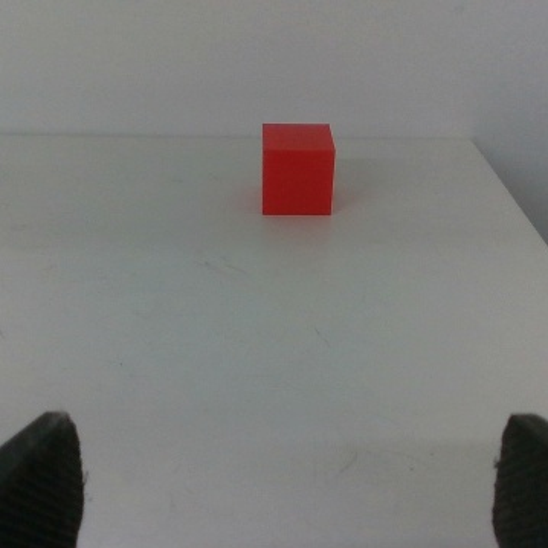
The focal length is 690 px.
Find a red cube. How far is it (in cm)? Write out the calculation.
Location: (299, 168)
Endpoints: (298, 124), (298, 214)
Size in the image = 214 - 124 = 90 px
True size: about 6.8 cm
Distance from the camera = focal length * true size / size in the image = 690 * 6.8 / 90 = 52.1 cm
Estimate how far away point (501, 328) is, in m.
0.38
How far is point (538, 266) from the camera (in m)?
0.44
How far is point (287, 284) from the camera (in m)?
0.42
